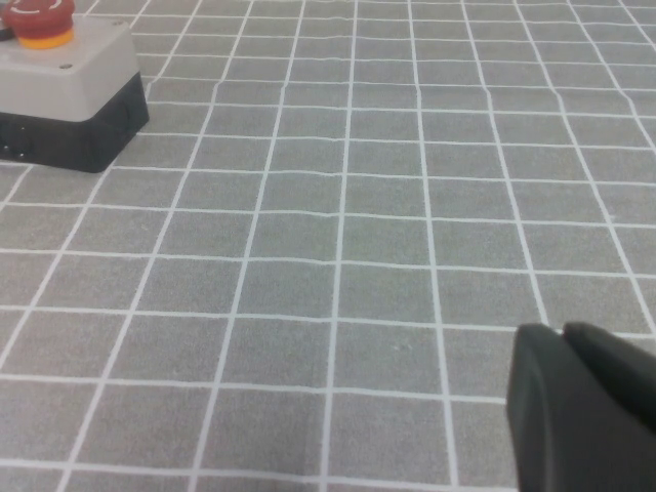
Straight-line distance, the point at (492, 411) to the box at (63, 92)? Estimated: 11 inches.
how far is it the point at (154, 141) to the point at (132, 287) Straight line: 5 inches.
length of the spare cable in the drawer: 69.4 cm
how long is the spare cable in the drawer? 69.4 cm
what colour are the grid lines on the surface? white
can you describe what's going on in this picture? the view looks over a grey surface marked with a grid of white lines, and most of it is empty. a grey and black box with a red button on top sits in the upper left corner. a dark gripper part pokes in at the lower right.
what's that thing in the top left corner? an emergency stop button box
